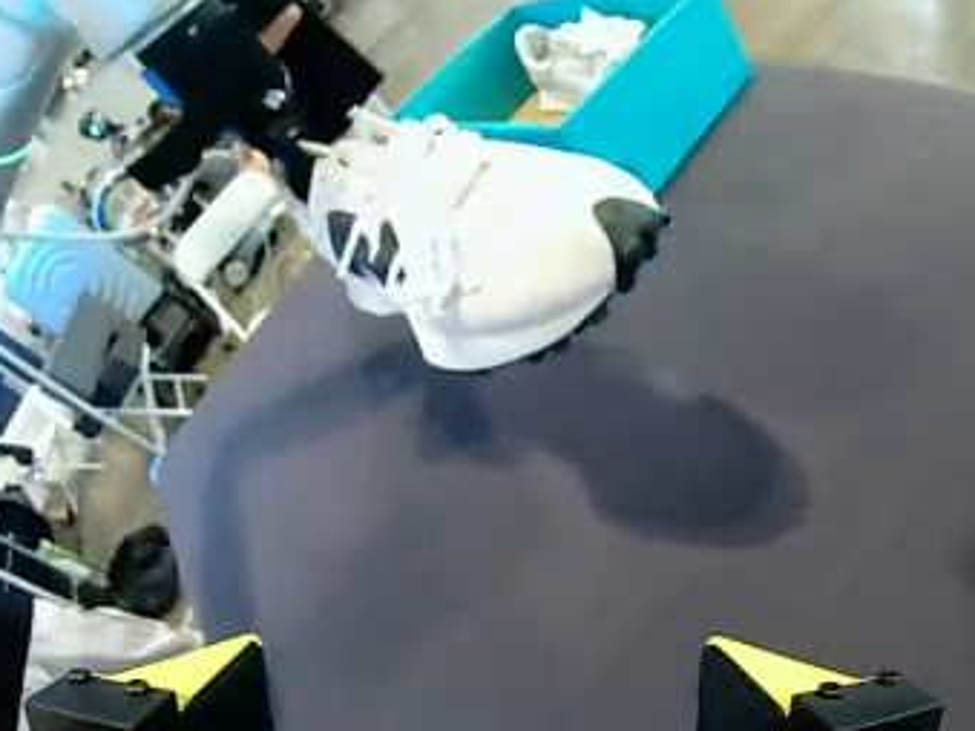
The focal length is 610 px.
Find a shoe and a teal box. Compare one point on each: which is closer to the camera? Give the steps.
Shoe: at (487, 240), depth ≈ 24.2 cm
Teal box: at (648, 116), depth ≈ 52.7 cm
Compare the depths: 24.2 < 52.7
Closer to the camera: shoe
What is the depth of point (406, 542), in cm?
54.2
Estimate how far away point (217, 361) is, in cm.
325.7
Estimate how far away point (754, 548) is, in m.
0.36
